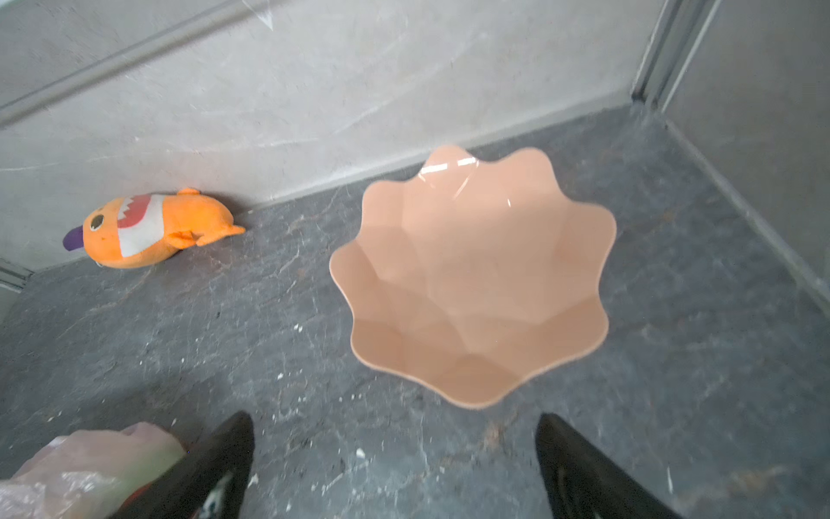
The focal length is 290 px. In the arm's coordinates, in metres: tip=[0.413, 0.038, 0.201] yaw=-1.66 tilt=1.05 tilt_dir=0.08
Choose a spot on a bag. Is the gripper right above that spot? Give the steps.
Bag: at (90, 468)
Spot straight below the gripper: (463, 446)
Error right in the picture ~ -0.296 m
Error up in the picture ~ -0.018 m
Picture right, in the arm's axes = (cos(yaw), sin(yaw)) = (cos(-1.66), sin(-1.66)) = (-0.089, -0.996)
Picture up, in the arm's axes = (-sin(yaw), cos(yaw)) = (0.996, -0.089)
Move = error right * picture right + error up * picture up = -0.296 * (-0.089, -0.996) + (-0.018) * (0.996, -0.089) = (0.008, 0.296) m
Target = tip + move = (0.413, 0.038) + (0.008, 0.296) = (0.421, 0.334) m
Length of the move = sqrt(0.008**2 + 0.296**2) = 0.296 m
Lined up (within 0.02 m)? 0.296 >= 0.02, so no
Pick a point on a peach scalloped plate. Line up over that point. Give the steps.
Peach scalloped plate: at (470, 279)
Spot straight below the gripper: (463, 446)
Error right in the picture ~ 0.023 m
Error up in the picture ~ 0.151 m
Picture right, in the arm's axes = (cos(yaw), sin(yaw)) = (cos(-1.66), sin(-1.66)) = (-0.089, -0.996)
Picture up, in the arm's axes = (-sin(yaw), cos(yaw)) = (0.996, -0.089)
Move = error right * picture right + error up * picture up = 0.023 * (-0.089, -0.996) + 0.151 * (0.996, -0.089) = (0.148, -0.036) m
Target = tip + move = (0.413, 0.038) + (0.148, -0.036) = (0.561, 0.002) m
Length of the move = sqrt(0.148**2 + (-0.036)**2) = 0.152 m
Lined up before the move (within 0.02 m)? 0.152 >= 0.02, so no
